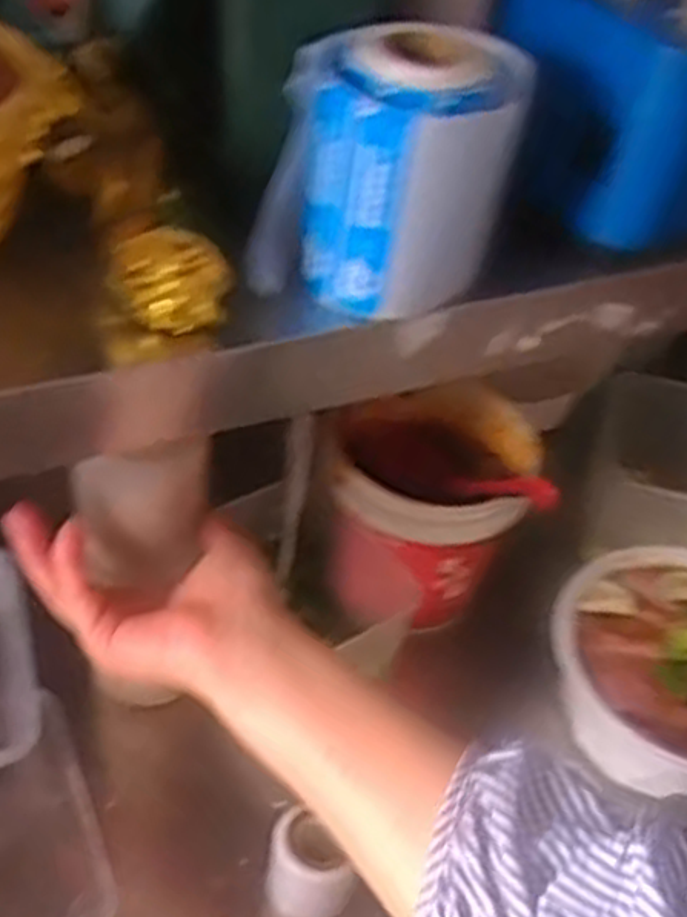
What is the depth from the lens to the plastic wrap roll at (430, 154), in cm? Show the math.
Opposite edges: (415, 23), (415, 318)
Real size across the view ≈ 11.6 cm
Apparent size = 318 - 23 = 295 px
Focal length ≈ 1040 px
Distance from the camera = focal length × real size / apparent size = 1040 × 11.6 / 295 = 40.9 cm
